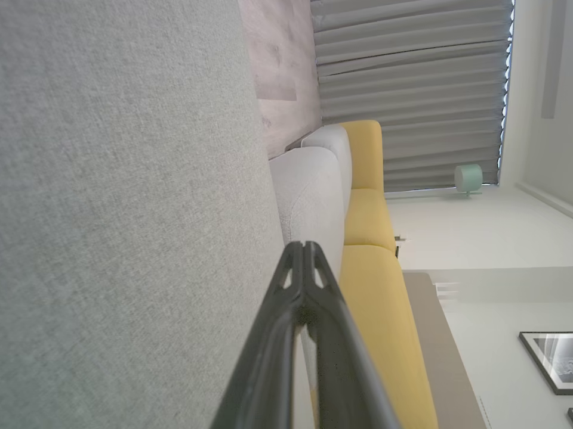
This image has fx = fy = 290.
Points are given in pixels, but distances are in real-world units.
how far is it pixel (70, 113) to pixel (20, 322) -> 0.08 m.
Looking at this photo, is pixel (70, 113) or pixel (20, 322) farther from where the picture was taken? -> Pixel (70, 113).
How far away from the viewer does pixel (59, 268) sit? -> 0.11 m.
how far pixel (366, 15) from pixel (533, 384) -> 3.42 m.
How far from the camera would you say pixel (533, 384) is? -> 1.29 m.
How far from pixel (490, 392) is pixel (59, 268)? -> 1.81 m.
